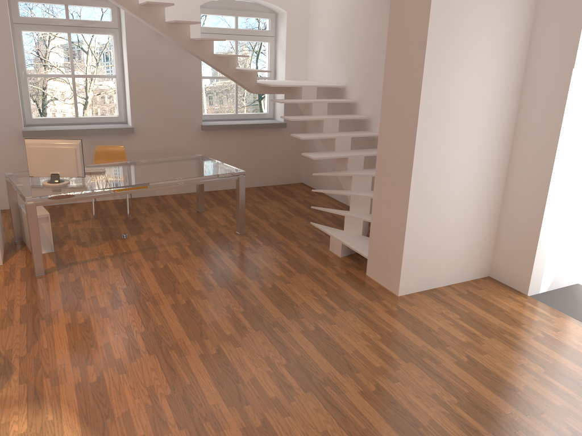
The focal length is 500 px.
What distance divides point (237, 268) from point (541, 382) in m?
2.77

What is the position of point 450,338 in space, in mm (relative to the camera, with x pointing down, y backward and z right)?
(919, -3852, 1223)

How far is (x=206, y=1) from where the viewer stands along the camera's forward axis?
6794 millimetres

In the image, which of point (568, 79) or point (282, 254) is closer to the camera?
point (568, 79)

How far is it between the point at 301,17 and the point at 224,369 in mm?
5749

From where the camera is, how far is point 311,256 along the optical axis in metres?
5.31

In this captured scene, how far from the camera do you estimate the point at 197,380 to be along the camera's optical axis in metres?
3.25

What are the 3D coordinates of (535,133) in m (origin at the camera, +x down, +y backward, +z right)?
(-0.73, -4.34, 2.11)

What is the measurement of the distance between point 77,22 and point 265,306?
185 inches

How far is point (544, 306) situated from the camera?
4.40 m

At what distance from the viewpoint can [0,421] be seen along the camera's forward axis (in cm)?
284

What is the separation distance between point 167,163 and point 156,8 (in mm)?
1831

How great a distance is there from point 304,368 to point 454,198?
6.81 feet

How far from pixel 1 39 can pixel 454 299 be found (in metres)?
5.78

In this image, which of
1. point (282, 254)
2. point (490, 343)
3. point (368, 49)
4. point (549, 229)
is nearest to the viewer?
point (490, 343)

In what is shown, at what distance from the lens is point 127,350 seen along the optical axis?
11.6 ft

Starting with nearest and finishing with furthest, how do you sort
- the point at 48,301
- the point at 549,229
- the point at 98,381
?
the point at 98,381 → the point at 48,301 → the point at 549,229

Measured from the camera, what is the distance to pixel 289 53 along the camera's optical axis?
297 inches

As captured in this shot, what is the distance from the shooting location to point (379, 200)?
458cm

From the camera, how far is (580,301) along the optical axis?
4.92 meters

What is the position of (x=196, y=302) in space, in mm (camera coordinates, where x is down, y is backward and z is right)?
(712, -4254, -799)

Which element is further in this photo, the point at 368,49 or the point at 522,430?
the point at 368,49

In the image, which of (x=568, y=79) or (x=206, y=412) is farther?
(x=568, y=79)
